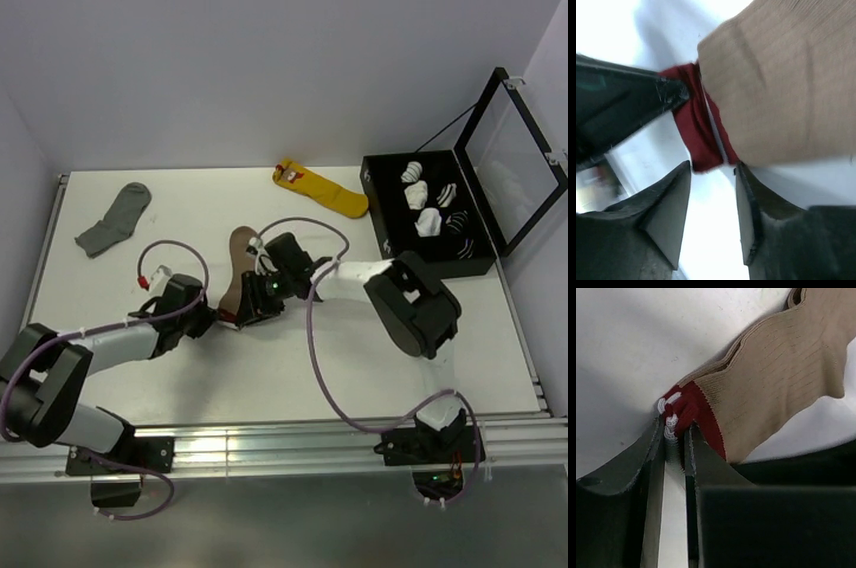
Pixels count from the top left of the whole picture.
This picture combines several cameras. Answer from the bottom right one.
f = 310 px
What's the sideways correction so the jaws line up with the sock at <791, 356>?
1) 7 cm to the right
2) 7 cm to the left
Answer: 1
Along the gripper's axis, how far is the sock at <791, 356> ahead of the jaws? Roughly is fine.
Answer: 6 cm
